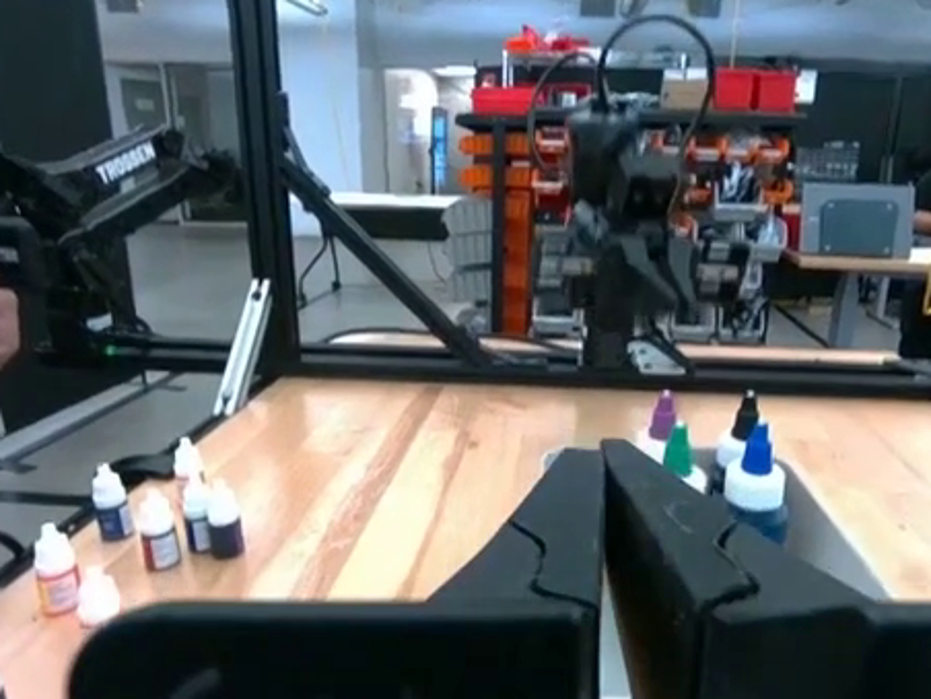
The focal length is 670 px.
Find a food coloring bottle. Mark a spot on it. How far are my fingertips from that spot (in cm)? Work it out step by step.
Where the fingertips would meet: at (599, 464), depth ≈ 10.9 cm
Food coloring bottle: at (52, 551), depth ≈ 35.1 cm
Ahead = object depth − fingertip depth = 35.1 − 10.9 = 24.2 cm
Right of the fingertips ≈ -26.6 cm
Down from the fingertips ≈ 8.8 cm
Total distance = √(ahead² + right² + down²) = √(24.2² + (-26.6)² + 8.8²) = 37.0 cm
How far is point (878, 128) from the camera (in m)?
3.685
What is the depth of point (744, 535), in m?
0.071
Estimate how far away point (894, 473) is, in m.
0.535
